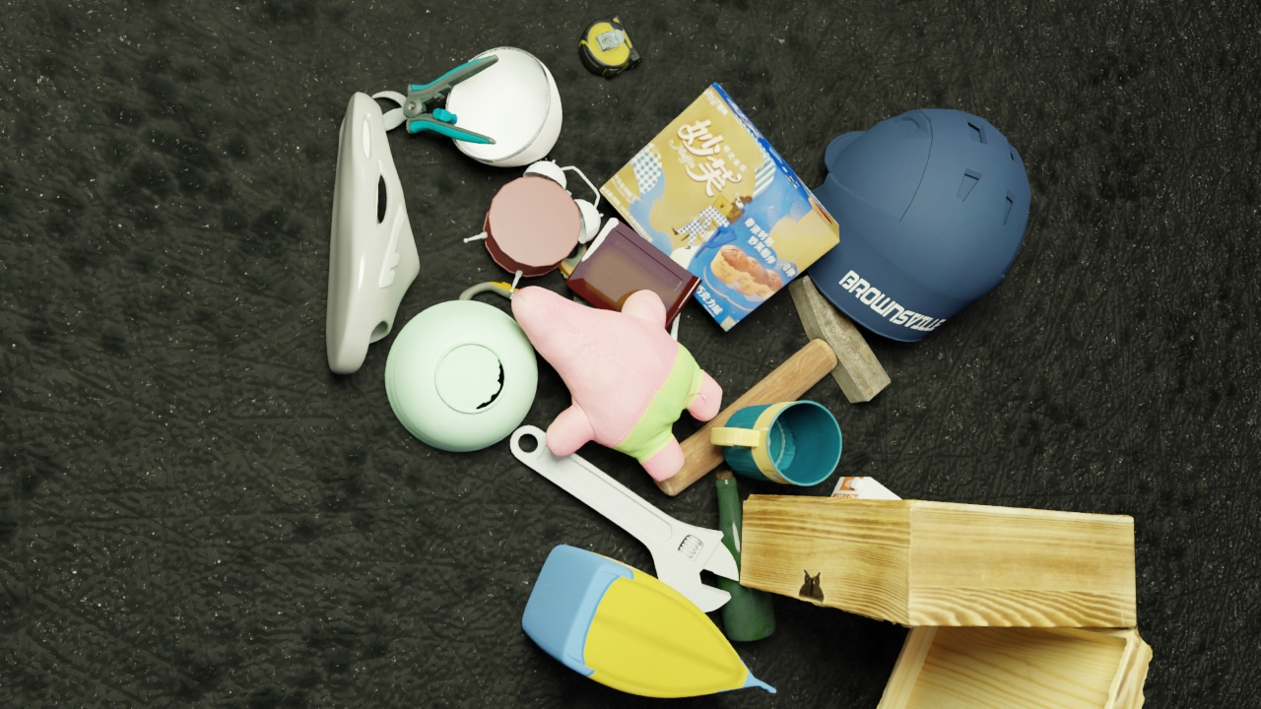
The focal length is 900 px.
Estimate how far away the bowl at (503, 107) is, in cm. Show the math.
Edges: (503, 46), (504, 167)
True size ≈ 12.1 cm
Size in the image = √((504 − 503)² + (167 − 46)²) = 121 px
Distance = focal length × true size / size in the image = 900 × 12.1 / 121 = 90.0 cm
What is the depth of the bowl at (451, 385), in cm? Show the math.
Edges: (384, 375), (537, 375)
True size ≈ 14.7 cm
Size in the image = 537 − 384 = 153 px
Distance = focal length × true size / size in the image = 900 × 14.7 / 153 = 86.5 cm
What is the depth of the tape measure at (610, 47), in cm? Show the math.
Edges: (591, 22), (619, 74)
True size ≈ 6.4 cm
Size in the image = √((619 − 591)² + (74 − 22)²) = 59 px
Distance = focal length × true size / size in the image = 900 × 6.4 / 59 = 97.6 cm
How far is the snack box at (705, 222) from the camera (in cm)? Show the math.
Edges: (656, 134), (788, 283)
True size ≈ 20.8 cm
Size in the image = √((788 − 656)² + (283 − 134)²) = 199 px
Distance = focal length × true size / size in the image = 900 × 20.8 / 199 = 94.1 cm
